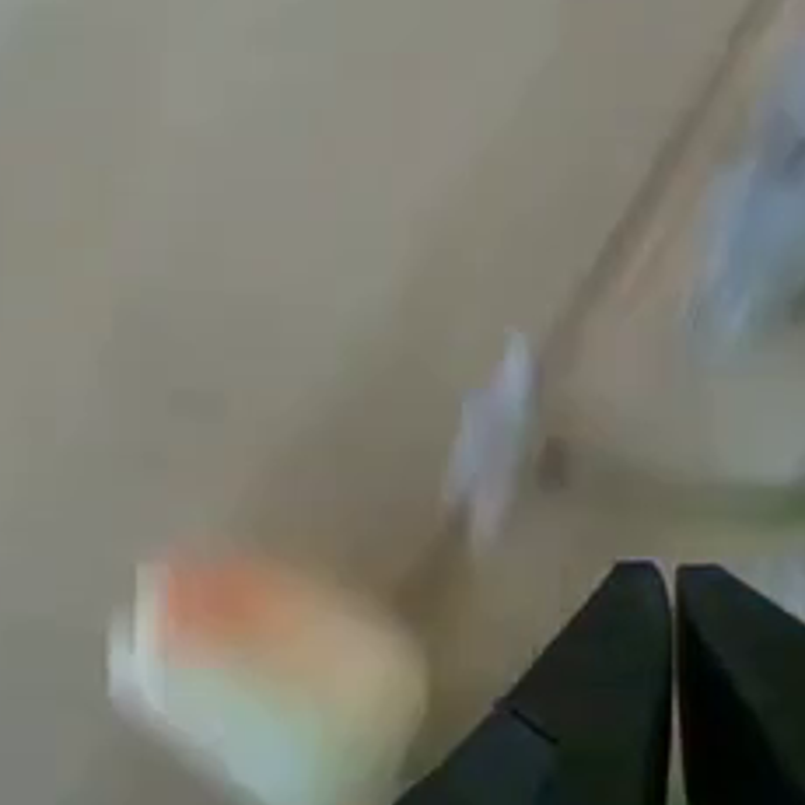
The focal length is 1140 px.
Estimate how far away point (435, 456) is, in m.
0.195
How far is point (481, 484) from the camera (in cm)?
19.5
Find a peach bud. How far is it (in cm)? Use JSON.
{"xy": [271, 687], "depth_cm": 15.8}
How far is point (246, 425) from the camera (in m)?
0.194
